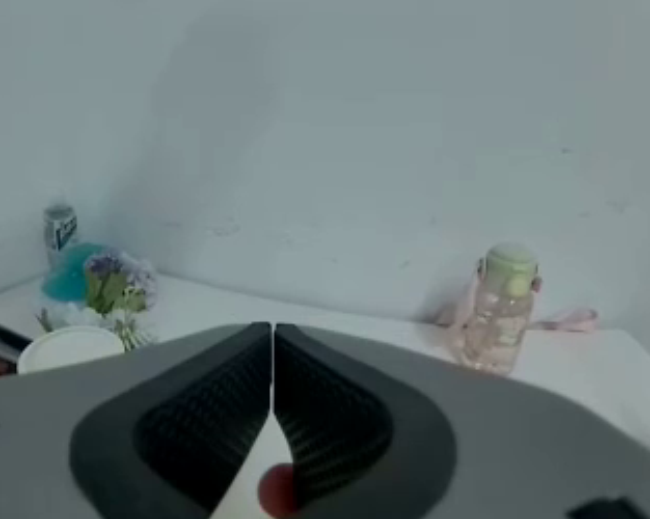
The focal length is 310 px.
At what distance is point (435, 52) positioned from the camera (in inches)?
16.62

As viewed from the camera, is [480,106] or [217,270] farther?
[217,270]

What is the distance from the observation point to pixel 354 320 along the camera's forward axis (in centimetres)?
58.4

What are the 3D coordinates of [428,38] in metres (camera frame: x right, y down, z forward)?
(0.180, -0.340, 0.414)

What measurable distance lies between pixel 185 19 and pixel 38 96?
376 millimetres

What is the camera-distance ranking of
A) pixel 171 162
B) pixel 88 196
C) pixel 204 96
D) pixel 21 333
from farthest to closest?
pixel 88 196
pixel 171 162
pixel 204 96
pixel 21 333

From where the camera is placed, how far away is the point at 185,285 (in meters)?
0.649

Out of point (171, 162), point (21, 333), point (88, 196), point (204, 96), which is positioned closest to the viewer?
point (21, 333)

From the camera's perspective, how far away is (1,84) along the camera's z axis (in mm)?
354

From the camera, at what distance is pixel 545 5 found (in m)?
0.355

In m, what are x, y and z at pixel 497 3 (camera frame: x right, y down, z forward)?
(0.298, -0.385, 0.371)

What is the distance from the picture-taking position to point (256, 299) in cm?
63.0

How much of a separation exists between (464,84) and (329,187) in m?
0.284

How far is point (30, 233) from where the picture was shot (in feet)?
1.689

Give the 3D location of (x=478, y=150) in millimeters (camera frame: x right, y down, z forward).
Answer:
(253, -163, 468)

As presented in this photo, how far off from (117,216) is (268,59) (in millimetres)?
528

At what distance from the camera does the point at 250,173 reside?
1.828 feet

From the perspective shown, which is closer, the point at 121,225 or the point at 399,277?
the point at 399,277

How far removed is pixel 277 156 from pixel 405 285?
327 mm

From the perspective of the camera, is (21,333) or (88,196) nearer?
(21,333)

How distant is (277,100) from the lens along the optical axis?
497mm

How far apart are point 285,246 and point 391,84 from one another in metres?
0.346

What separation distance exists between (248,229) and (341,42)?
386 millimetres
